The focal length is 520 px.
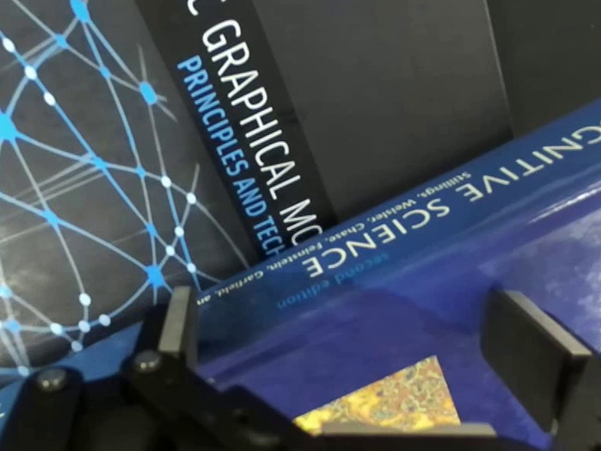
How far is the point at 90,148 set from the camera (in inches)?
6.13

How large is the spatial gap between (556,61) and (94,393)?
0.727ft

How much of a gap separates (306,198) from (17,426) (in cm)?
11.5

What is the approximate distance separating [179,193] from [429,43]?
90 millimetres

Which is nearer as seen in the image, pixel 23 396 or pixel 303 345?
pixel 23 396

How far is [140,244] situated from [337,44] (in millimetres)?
89

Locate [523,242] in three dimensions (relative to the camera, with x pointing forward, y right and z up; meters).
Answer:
(0.151, 0.059, -0.005)

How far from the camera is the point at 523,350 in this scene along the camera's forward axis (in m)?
0.139

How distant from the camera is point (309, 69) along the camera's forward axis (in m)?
0.163

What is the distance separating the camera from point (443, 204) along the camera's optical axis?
162 millimetres

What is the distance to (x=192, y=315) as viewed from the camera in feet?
0.458

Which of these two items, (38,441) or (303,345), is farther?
(303,345)

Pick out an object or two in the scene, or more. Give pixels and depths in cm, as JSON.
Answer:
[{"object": "blue book", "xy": [404, 313], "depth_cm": 15.3}]

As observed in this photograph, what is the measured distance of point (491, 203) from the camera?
155 mm

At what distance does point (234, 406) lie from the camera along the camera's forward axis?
93mm

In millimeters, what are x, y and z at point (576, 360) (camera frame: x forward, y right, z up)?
(120, 59, -29)

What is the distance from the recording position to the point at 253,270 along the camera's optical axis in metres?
0.171
